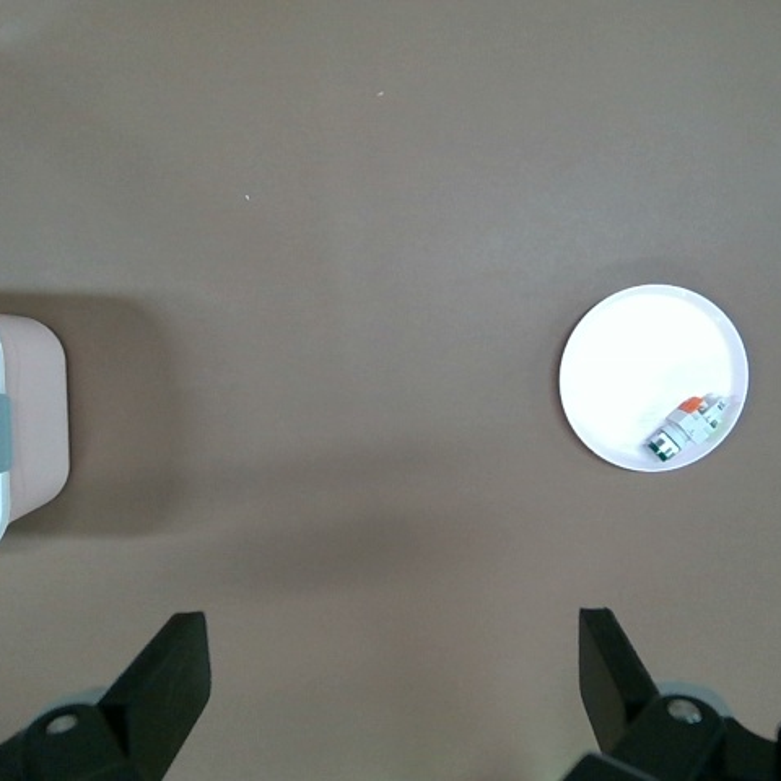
More than 5 inches wide: is that true of the white plate at <656, 345>? yes
Along the viewing direction, how far away is the white plate at <656, 345>? 24.7 inches
